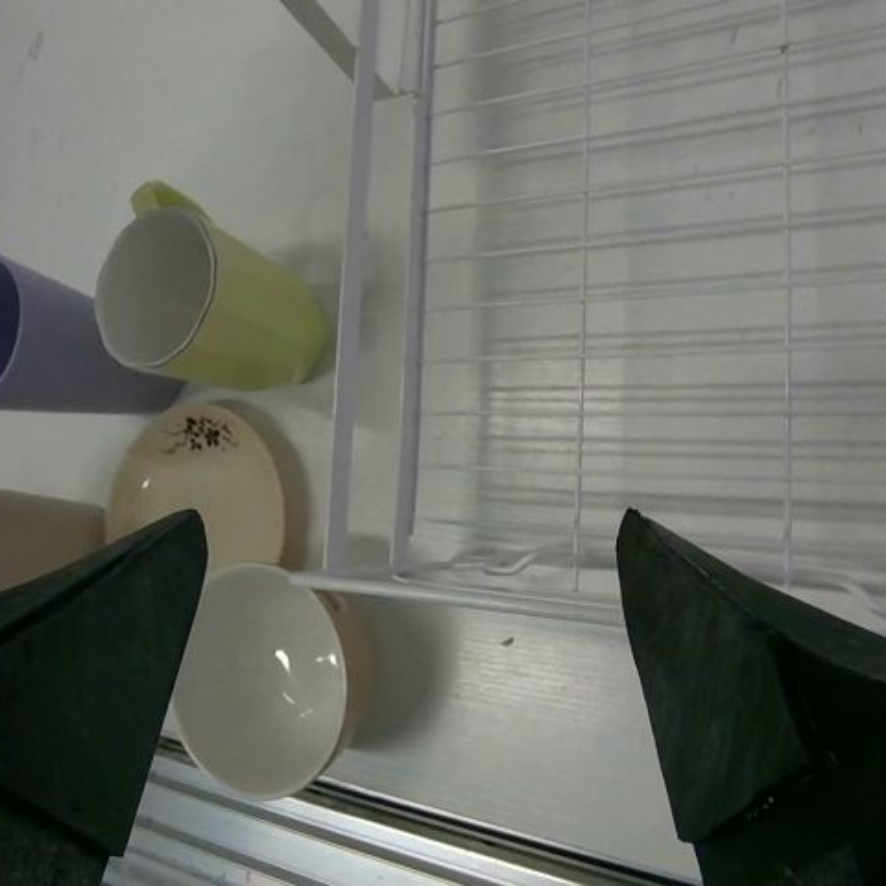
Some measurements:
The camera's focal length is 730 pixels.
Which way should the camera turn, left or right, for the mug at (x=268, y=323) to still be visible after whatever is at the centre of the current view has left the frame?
left
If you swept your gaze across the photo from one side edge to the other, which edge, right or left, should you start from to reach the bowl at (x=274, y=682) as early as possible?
left
